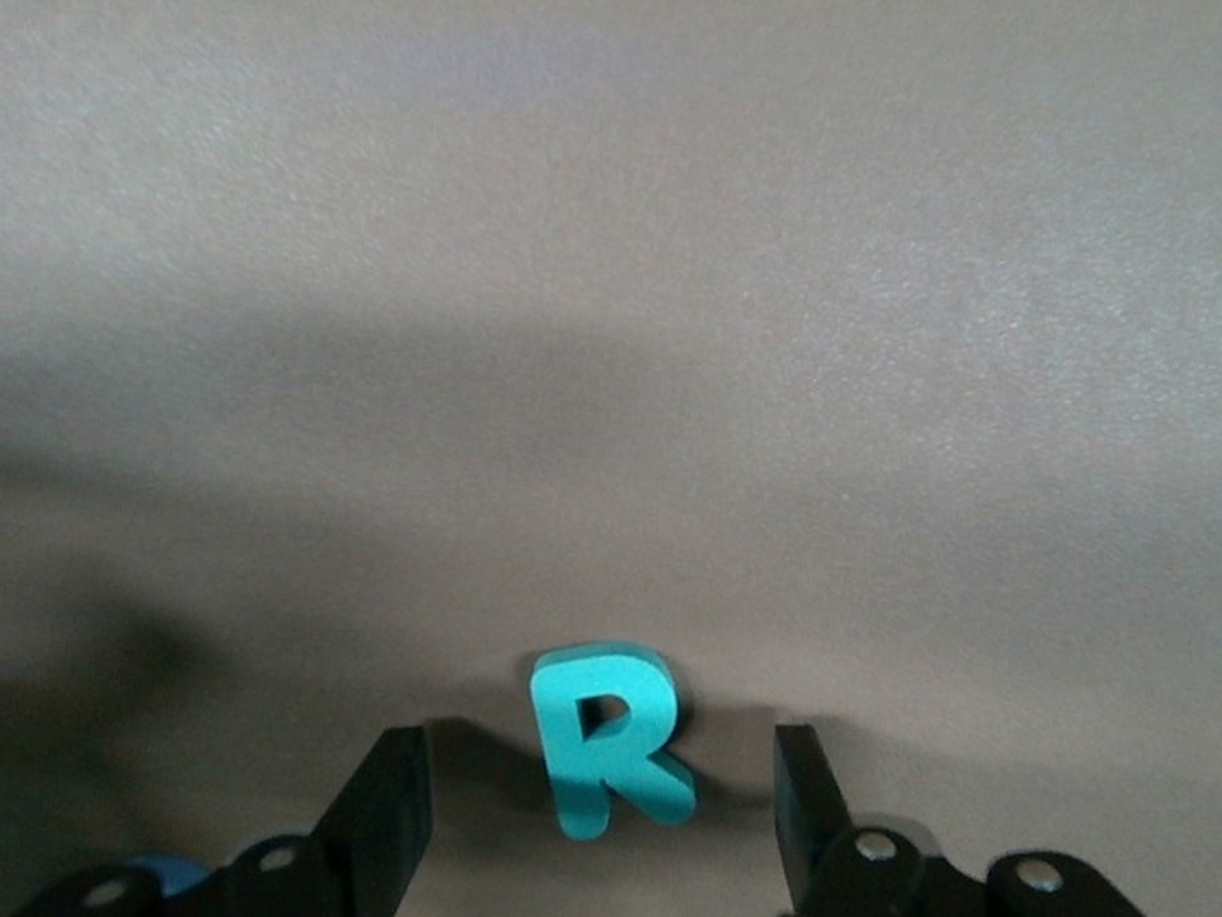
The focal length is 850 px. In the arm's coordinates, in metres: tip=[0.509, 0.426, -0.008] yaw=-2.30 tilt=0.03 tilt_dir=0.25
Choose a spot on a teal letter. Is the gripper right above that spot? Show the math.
Teal letter: at (619, 756)
Spot straight below the gripper: (600, 756)
Gap right in the image ~ 0.004 m
Gap up in the image ~ 0.005 m
Image right, in the arm's axes = (cos(yaw), sin(yaw)) = (cos(-2.30), sin(-2.30)) = (-0.666, -0.746)
Image up, in the arm's axes = (-sin(yaw), cos(yaw)) = (0.746, -0.666)
Move = gap right * image right + gap up * image up = 0.004 * (-0.666, -0.746) + 0.005 * (0.746, -0.666) = (0.001, -0.006) m
New position = tip + move = (0.509, 0.426) + (0.001, -0.006) = (0.510, 0.420) m
Length of the move = sqrt(0.001**2 + (-0.006)**2) = 0.006 m
Lined up (within 0.02 m)? 0.006 < 0.02, so yes
